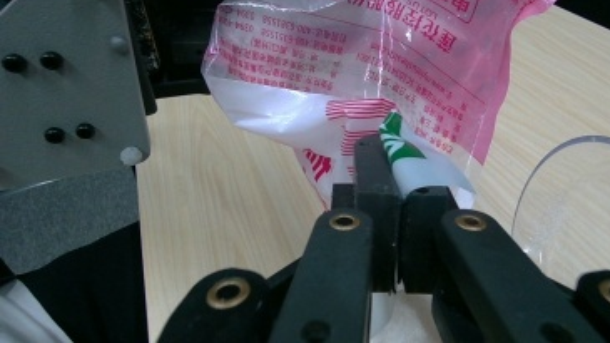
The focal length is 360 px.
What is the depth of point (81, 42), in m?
0.08
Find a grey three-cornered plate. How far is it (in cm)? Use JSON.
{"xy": [71, 67], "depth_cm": 8.6}
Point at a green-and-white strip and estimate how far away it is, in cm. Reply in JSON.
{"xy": [400, 149], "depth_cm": 10.2}
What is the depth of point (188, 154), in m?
0.36
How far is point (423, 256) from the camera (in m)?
0.08
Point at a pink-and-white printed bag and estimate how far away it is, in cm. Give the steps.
Position in the image: (368, 49)
Edge pixels: (203, 63), (506, 86)
Size in pixels = sqrt((506 - 203)^2 + (86 - 63)^2) = 304 px
True size ≈ 12.7 cm
Depth = focal length * true size / size in pixels = 360 * 12.7 / 304 = 15.0 cm
